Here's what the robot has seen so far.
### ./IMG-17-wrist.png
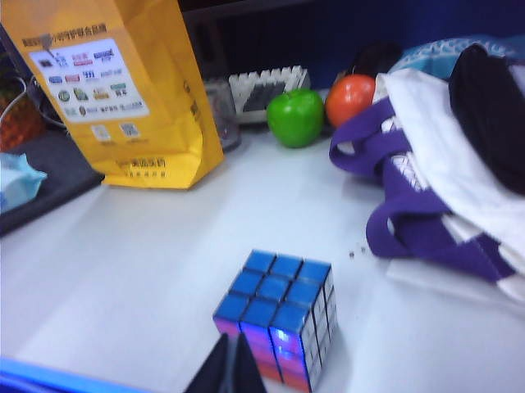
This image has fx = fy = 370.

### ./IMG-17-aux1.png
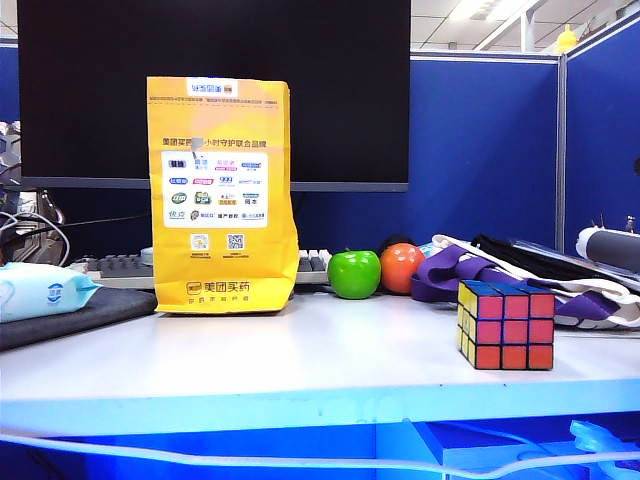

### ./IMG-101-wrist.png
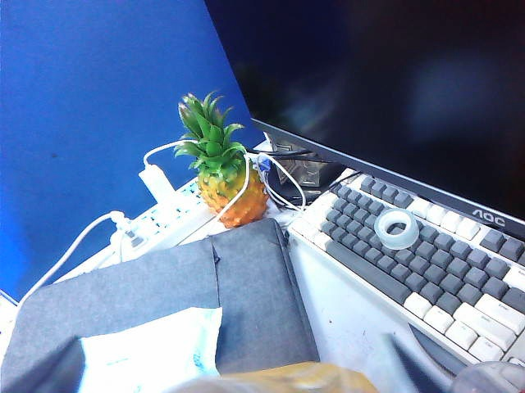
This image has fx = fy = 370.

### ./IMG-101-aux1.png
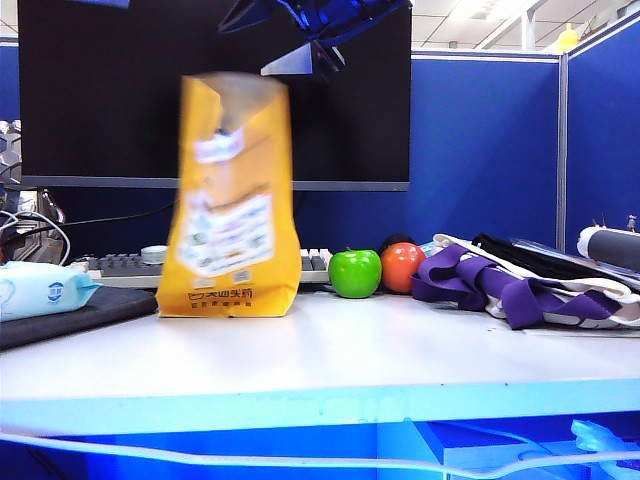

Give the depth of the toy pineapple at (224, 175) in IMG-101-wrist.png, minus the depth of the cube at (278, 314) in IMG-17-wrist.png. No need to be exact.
320 mm
